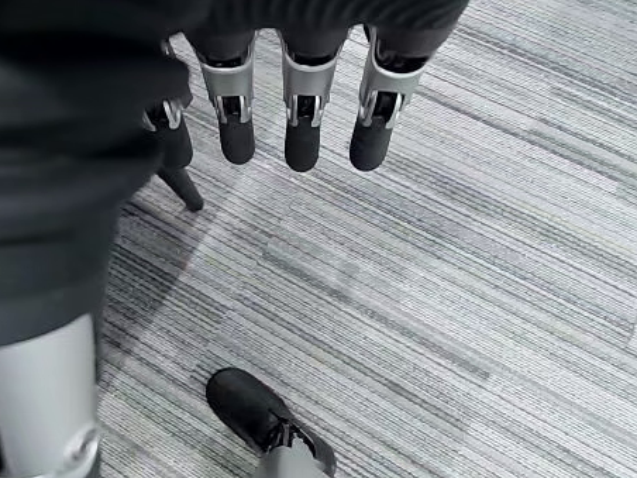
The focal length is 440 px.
> What's the z-distance of the spot at (154, 23) from the camera?
A: 2.4 inches
B: 4.4 inches
C: 1.4 inches
D: 0.8 inches
A
> Along the viewing direction, how far away is the spot at (93, 171)?
A: 4.6 inches
B: 2.4 inches
B
> Which one's further back, the spot at (110, 152) or the spot at (353, 413)?
A: the spot at (353, 413)
B: the spot at (110, 152)
A
> Tell me: the spot at (448, 464) or the spot at (76, 278), which is nearer the camera?
A: the spot at (448, 464)
B: the spot at (76, 278)
B
> What's the distance between the spot at (448, 464) and the spot at (154, 23)?
A: 55.0 inches
B: 35.8 inches
C: 23.2 inches
C
